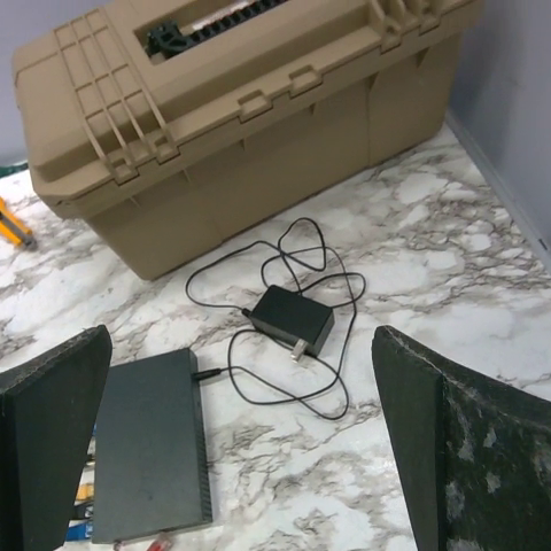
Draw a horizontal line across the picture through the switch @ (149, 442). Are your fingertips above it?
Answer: Yes.
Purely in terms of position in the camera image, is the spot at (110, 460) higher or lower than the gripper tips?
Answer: Lower.
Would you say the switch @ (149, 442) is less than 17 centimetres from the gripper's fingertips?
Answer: No.
